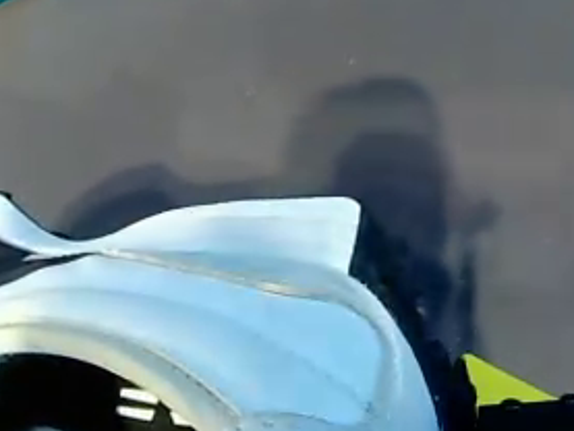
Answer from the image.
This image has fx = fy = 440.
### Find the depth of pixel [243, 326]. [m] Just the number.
0.076

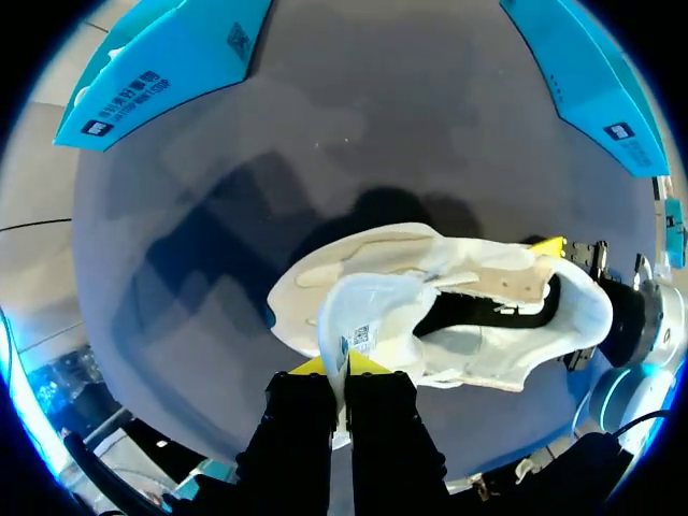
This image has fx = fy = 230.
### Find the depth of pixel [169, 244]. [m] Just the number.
0.216

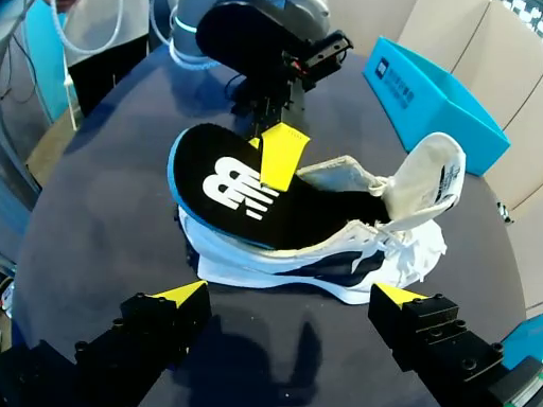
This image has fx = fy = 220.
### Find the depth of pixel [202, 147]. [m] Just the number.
0.118

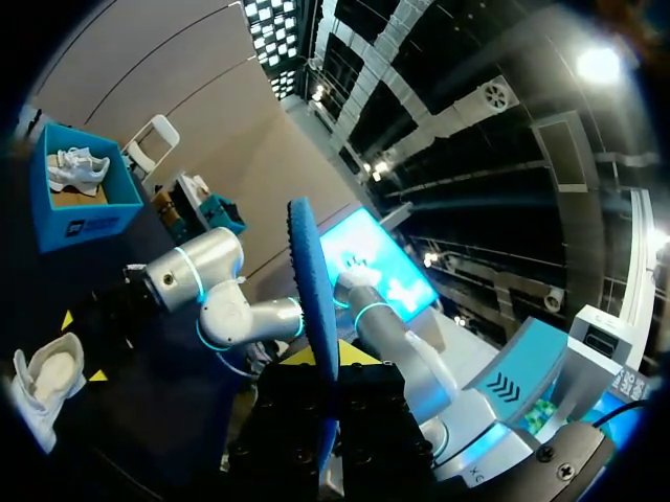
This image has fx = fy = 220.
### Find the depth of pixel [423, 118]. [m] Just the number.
4.565

